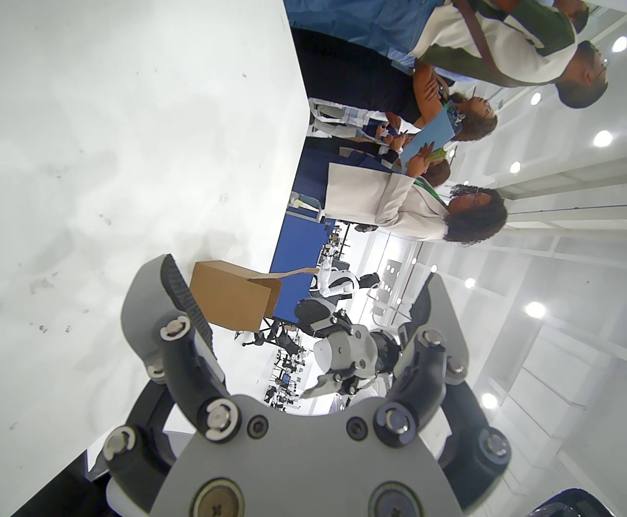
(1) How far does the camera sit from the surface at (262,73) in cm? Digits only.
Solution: 34.9
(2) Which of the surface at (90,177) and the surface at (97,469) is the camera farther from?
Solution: surface at (97,469)
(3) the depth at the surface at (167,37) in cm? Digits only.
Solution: 17.8
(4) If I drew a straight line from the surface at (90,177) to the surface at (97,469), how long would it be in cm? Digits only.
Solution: 100.7
